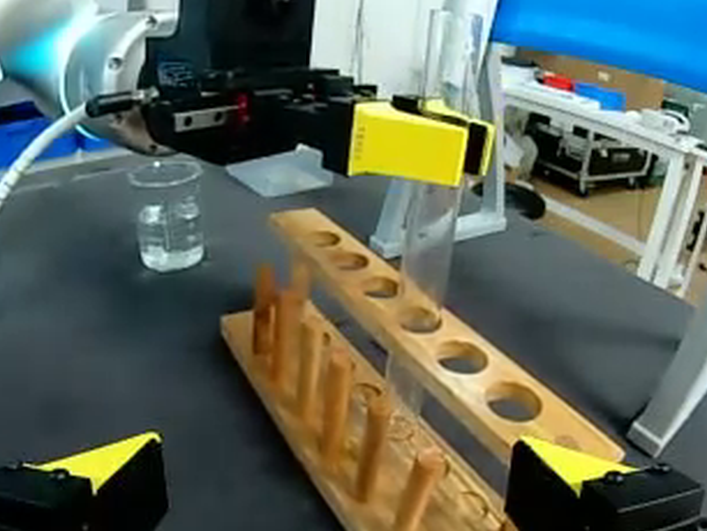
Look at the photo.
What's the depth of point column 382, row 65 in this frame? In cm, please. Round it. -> It's 267 centimetres away.
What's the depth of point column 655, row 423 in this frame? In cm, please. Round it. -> It's 24 centimetres away.
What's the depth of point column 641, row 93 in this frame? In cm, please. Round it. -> It's 284 centimetres away.
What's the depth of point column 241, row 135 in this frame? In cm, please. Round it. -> It's 20 centimetres away.
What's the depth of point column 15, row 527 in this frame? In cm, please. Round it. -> It's 7 centimetres away.
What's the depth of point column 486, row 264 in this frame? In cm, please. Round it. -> It's 45 centimetres away.
